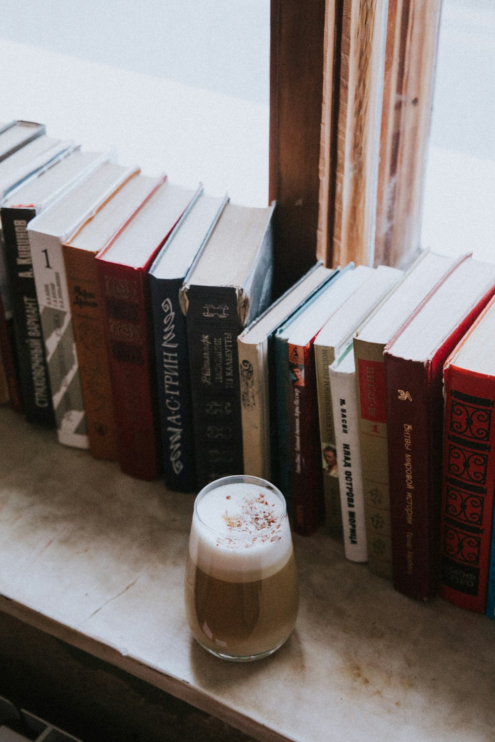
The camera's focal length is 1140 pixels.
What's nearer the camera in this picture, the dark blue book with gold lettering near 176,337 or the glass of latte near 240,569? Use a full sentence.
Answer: In the comparison between the dark blue book with gold lettering near 176,337 and the glass of latte near 240,569, the closer to the camera is the glass of latte.
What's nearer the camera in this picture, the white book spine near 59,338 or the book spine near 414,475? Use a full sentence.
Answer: In the comparison between the white book spine near 59,338 and the book spine near 414,475, the closer to the camera is the book spine.
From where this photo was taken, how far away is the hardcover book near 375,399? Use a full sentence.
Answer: Measured from the camera, the hardcover book near 375,399 is 81.2 cm away.
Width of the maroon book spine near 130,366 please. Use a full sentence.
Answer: Edge to edge, the maroon book spine near 130,366 spans 3.5 cm.
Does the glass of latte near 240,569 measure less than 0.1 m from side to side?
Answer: Yes
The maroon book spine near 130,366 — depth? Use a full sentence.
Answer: The maroon book spine near 130,366 lies at roughly 92.1 cm from the camera.
